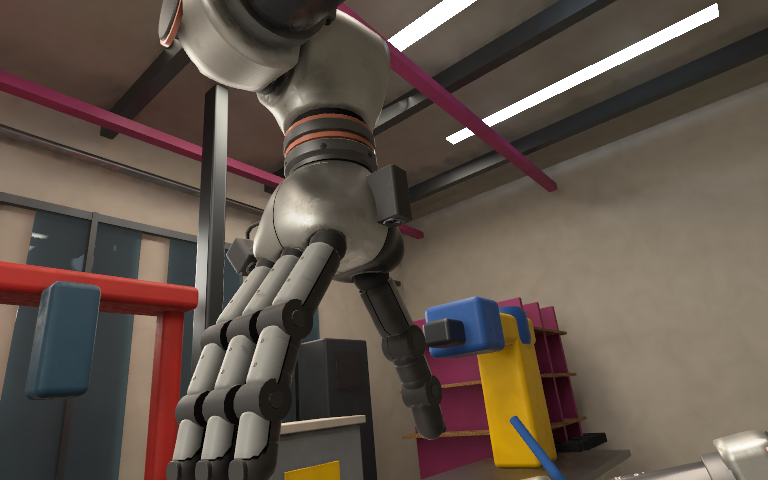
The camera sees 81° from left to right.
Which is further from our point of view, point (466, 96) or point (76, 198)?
point (466, 96)

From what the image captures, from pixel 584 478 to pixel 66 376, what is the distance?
3463 mm

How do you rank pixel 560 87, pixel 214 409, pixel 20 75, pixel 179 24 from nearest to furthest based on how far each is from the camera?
pixel 214 409
pixel 179 24
pixel 20 75
pixel 560 87

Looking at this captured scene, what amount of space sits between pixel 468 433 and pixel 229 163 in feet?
12.637

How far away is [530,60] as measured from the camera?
14.865ft

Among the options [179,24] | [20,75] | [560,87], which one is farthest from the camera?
[560,87]

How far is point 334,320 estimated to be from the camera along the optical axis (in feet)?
21.285

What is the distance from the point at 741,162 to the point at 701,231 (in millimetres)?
901

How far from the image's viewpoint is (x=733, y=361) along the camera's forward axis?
492.2cm

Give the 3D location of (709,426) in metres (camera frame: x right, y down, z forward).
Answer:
(3.582, 2.053, 4.939)

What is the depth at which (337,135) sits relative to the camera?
0.266m

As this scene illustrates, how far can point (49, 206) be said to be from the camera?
4036 mm

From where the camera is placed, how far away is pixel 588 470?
3.507m

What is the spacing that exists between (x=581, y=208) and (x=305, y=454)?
4.867m

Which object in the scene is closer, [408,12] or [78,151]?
[408,12]

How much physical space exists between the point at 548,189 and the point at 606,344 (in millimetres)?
2181

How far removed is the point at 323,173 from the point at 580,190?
6.786 m

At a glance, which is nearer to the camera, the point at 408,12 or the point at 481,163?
the point at 408,12

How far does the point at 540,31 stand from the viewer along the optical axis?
381.6cm

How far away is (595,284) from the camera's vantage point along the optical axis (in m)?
5.997

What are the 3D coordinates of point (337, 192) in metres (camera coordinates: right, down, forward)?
(-0.025, -0.026, 0.243)

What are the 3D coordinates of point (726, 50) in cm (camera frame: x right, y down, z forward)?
(341.8, -189.1, 447.8)

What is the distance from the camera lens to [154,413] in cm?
312.2
